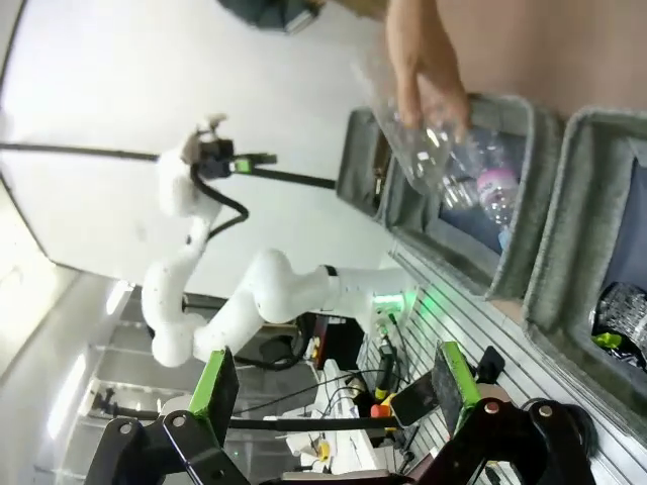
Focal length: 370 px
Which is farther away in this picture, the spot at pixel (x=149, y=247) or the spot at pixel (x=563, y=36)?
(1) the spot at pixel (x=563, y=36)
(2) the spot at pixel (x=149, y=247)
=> (2)
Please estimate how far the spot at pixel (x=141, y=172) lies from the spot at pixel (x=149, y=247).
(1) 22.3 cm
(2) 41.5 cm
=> (2)
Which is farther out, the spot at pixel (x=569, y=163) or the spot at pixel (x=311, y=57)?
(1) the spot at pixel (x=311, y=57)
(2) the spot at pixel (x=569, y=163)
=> (1)
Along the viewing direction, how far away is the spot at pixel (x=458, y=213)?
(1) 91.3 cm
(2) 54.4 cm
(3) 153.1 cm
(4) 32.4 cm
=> (2)
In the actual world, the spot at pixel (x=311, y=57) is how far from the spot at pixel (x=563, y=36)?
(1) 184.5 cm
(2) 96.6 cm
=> (2)
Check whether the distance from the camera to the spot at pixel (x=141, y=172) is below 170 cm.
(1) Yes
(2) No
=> (1)
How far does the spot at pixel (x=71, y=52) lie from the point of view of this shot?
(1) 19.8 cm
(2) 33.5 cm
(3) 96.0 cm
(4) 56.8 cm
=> (3)
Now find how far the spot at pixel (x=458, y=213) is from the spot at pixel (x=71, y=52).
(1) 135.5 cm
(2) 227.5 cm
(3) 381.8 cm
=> (1)
